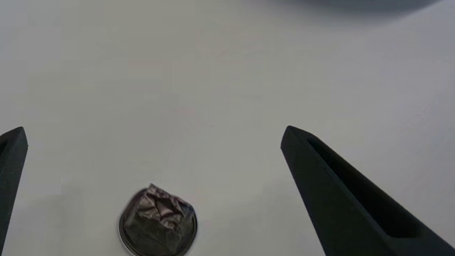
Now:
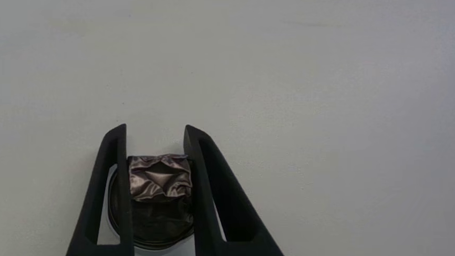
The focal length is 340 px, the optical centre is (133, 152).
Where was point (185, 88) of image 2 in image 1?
[163, 161]
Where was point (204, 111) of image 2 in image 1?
[179, 178]
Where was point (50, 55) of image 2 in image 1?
[55, 146]
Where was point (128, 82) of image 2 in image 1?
[117, 161]
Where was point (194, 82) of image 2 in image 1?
[170, 156]
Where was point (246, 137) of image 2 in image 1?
[216, 197]
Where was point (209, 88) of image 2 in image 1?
[183, 159]
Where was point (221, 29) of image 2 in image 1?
[189, 110]
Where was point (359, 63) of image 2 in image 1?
[307, 126]
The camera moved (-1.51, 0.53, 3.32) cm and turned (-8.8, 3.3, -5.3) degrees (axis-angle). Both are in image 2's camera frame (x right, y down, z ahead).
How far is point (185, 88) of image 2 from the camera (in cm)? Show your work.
Same point in image 1: (163, 161)
Lens distortion: small
Without the rotation = (163, 161) rotated by (8.8, -3.3, 5.3) degrees = (145, 111)
Parallax in x = 145 - 185 = -40 px
Pixels from centre = 145 - 133 = 12 px
Depth = (focal length * move right - pixels from centre * move ahead) / parallax = (340 * (-1.51) - 12 * 3.32) / (-40) = (-513.4 - 39.84) / (-40) = -553.24 / (-40) = 13.8 cm
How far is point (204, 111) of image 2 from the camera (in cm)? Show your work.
Same point in image 1: (179, 178)
Lens distortion: small
Without the rotation = (179, 178) rotated by (8.8, -3.3, 5.3) degrees = (159, 129)
Parallax in x = 159 - 204 = -45 px
Pixels from centre = 159 - 133 = 26 px
Depth = (focal length * move right - pixels from centre * move ahead) / parallax = (340 * (-1.51) - 26 * 3.32) / (-45) = (-513.4 - 86.32) / (-45) = -599.72 / (-45) = 13.3 cm
